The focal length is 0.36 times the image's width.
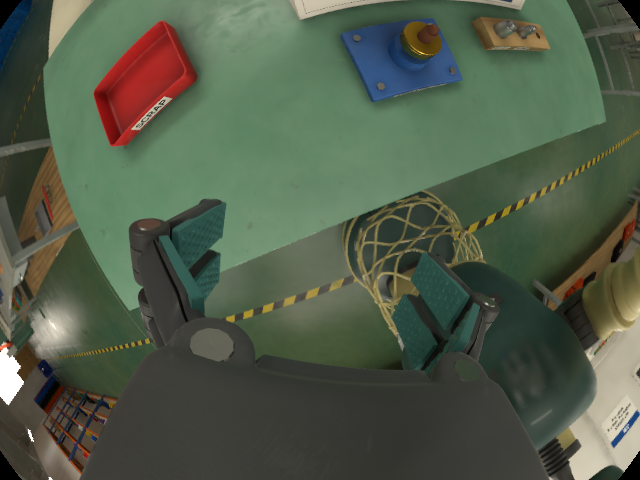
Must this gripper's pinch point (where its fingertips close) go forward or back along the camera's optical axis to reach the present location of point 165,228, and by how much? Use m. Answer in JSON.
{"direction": "back", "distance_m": 0.061}

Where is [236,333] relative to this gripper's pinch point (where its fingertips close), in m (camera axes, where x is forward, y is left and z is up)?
(-0.089, 0.015, -0.002)

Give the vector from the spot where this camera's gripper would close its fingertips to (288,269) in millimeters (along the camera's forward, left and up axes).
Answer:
(1128, 173, -147)

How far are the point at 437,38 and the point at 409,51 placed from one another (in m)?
0.039

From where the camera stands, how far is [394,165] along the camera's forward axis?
0.273 metres

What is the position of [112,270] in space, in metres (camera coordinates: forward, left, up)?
(0.328, 0.416, -0.061)

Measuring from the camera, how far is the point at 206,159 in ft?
0.869

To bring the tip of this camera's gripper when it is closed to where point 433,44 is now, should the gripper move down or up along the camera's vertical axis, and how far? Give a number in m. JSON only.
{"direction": "up", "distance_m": 0.221}

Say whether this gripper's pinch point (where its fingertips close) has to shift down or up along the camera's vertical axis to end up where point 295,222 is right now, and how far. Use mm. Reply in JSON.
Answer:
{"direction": "up", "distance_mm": 39}

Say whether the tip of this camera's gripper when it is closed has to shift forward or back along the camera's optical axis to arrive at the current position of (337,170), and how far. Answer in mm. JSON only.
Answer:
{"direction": "forward", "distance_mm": 147}

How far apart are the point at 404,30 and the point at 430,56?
3.9cm

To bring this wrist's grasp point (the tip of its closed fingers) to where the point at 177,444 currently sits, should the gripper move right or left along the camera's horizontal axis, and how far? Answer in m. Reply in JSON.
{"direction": "left", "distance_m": 0.016}

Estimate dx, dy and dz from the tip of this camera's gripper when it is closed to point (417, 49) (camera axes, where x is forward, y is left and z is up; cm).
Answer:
(3.5, -10.0, 21.0)

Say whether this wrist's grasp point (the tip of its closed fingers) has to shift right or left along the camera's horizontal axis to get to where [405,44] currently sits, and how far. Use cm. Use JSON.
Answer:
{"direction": "right", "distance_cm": 9.0}

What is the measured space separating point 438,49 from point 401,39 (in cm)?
4.1

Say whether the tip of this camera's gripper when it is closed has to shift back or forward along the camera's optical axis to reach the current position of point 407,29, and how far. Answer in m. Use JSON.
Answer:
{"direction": "forward", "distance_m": 0.026}

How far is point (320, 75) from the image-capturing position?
0.754ft

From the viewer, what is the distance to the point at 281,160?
27.0 cm

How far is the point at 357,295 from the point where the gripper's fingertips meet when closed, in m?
1.262

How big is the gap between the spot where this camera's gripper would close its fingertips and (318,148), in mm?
187
